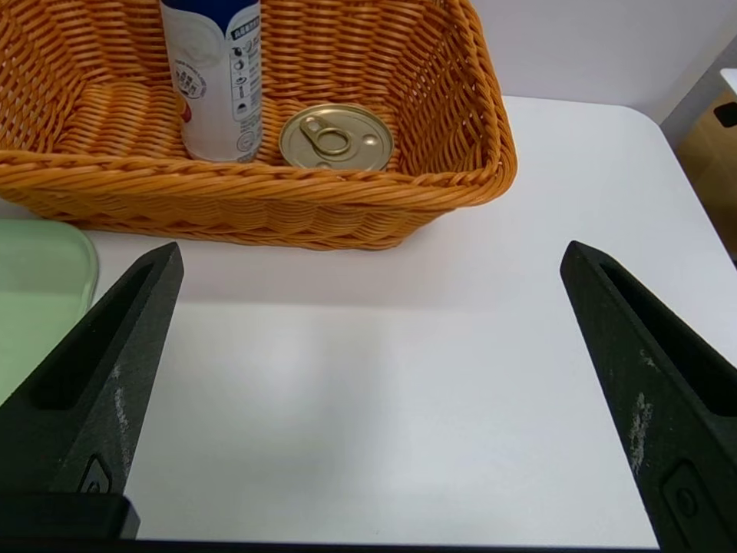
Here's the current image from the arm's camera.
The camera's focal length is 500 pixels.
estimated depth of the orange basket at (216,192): 8.5 inches.
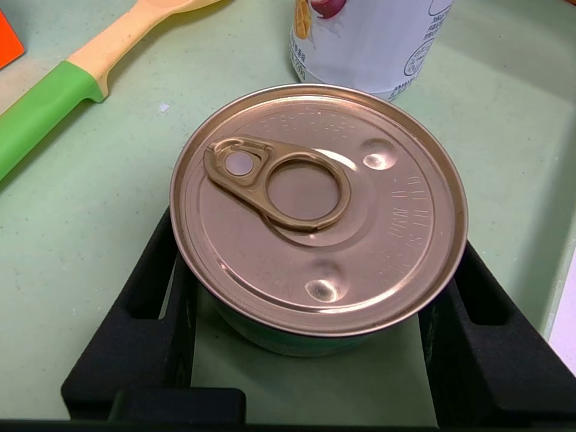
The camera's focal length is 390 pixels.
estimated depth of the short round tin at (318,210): 4.0 inches.
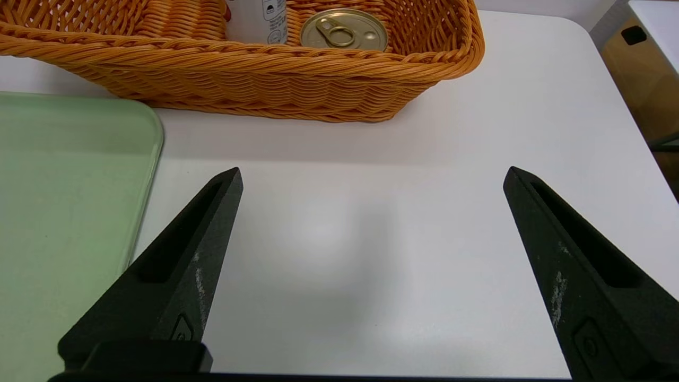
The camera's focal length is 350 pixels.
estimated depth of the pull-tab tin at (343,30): 10.6 inches.
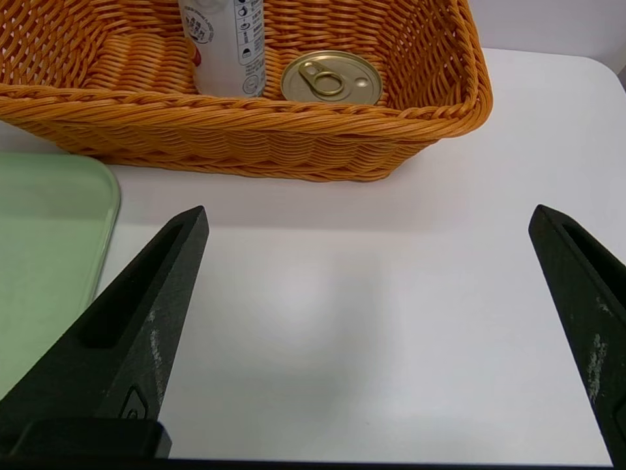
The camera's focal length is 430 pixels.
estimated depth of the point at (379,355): 9.5 inches.
